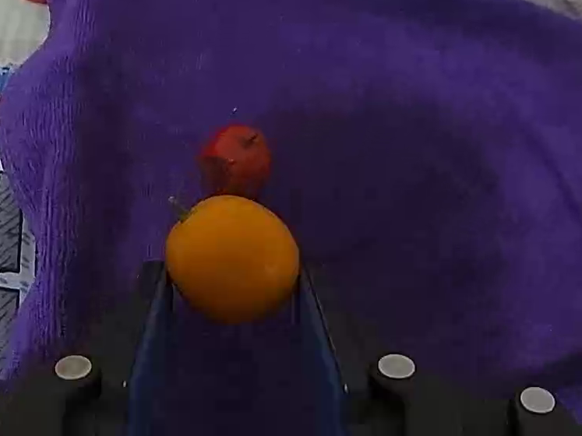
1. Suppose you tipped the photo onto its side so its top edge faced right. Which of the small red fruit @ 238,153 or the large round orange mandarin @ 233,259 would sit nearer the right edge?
the small red fruit
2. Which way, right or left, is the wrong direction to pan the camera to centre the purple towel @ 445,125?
left
